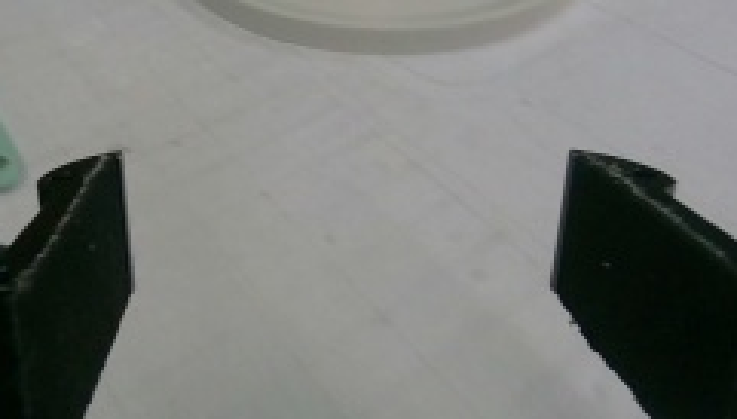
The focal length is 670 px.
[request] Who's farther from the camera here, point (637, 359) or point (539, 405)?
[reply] point (539, 405)
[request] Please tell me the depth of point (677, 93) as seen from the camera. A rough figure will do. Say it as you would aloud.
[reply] twenty-six centimetres
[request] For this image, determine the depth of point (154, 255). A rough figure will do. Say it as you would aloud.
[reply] nineteen centimetres
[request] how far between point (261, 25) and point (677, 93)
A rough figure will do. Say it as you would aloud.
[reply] sixteen centimetres
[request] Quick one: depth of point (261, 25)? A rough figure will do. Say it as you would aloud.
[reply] twenty-seven centimetres
